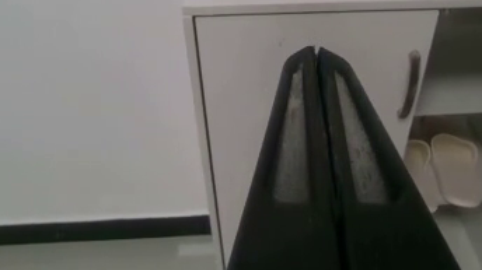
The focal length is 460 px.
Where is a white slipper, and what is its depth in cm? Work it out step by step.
Pixel: (456, 153)
Opposite edges: (437, 171), (476, 168)
Span in the image = √((476 − 437)² + (171 − 168)²) = 39 px
Physical span ≈ 6.5 cm
Depth = focal length × physical span / span in the image = 460 × 6.5 / 39 = 76.7 cm
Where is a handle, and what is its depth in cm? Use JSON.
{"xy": [415, 53], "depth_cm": 43.6}
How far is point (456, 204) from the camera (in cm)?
68.2
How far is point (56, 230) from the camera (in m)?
0.934
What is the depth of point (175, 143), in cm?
82.9
